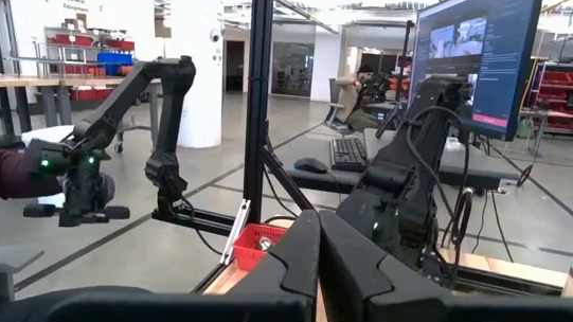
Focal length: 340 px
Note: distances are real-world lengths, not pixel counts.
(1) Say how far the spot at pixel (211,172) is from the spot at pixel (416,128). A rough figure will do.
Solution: 343cm
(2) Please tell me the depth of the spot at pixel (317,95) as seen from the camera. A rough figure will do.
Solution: 564cm
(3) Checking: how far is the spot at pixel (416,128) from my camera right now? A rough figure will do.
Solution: 56cm
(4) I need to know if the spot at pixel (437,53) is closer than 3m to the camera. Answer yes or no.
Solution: yes
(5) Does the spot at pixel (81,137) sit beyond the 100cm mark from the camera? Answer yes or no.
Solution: no
